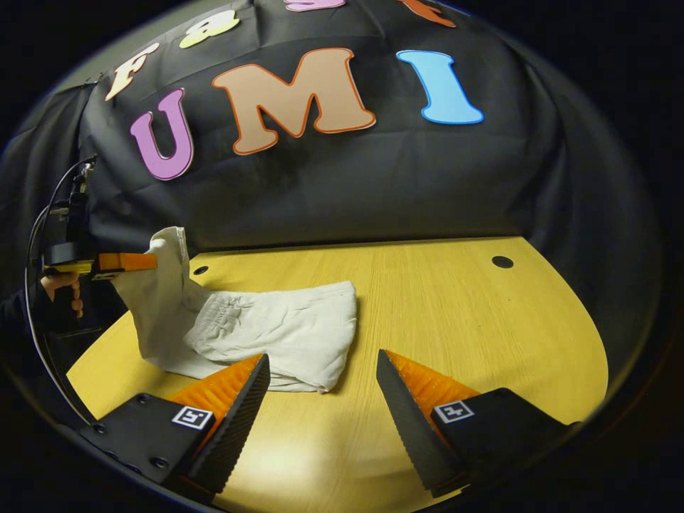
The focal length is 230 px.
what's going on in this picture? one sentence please a gripper's two jaws face a yellow wooden table with pale folded trousers on it, while another gripper reaches in from the left and colourful letters hang on a black backdrop.
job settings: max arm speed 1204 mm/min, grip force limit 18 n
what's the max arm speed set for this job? 1204 mm/min
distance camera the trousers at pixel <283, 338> 31.8 cm
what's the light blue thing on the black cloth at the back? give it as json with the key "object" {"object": "letter i"}
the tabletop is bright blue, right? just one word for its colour yellow
